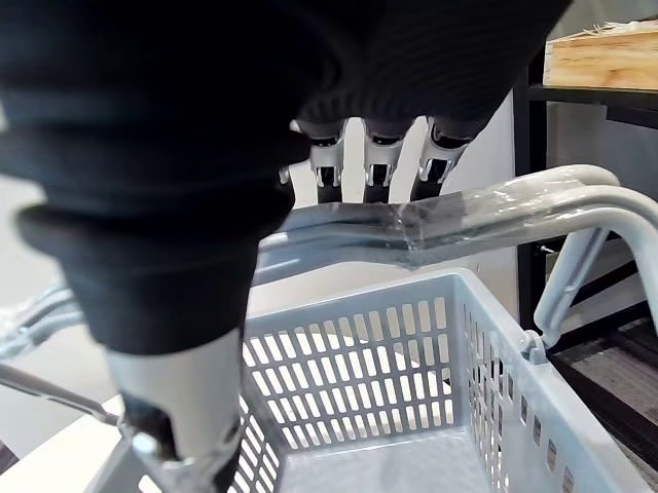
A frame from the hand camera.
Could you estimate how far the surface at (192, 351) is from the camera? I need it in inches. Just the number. 2.7
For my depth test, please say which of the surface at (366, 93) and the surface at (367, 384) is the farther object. surface at (367, 384)
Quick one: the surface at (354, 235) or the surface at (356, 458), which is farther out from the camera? surface at (356, 458)
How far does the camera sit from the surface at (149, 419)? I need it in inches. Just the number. 2.9
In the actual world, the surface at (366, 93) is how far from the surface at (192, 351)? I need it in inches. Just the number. 2.7
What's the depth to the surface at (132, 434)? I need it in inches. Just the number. 3.0
